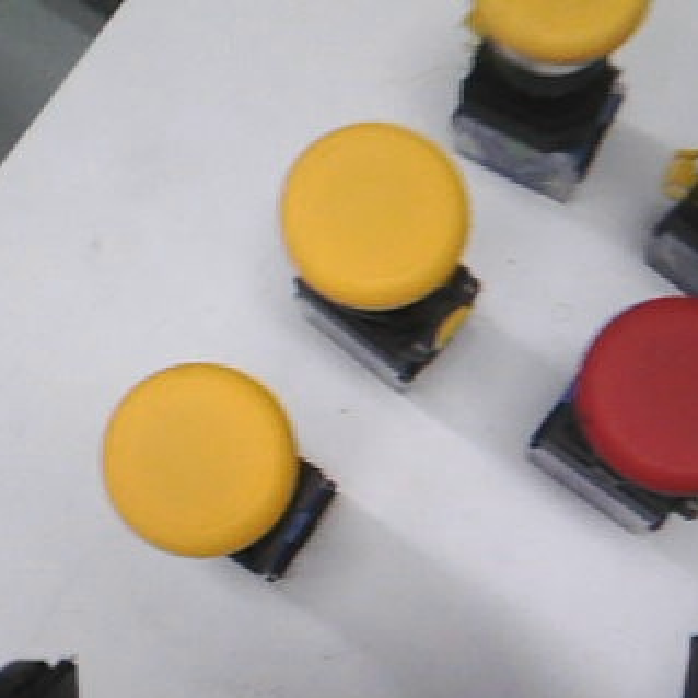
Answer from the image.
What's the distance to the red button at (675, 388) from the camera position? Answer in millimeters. 203 mm
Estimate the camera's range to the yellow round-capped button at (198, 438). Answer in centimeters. 20.4 cm
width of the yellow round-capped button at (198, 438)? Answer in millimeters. 38 mm
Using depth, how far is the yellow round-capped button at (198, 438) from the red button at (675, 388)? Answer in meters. 0.091 m
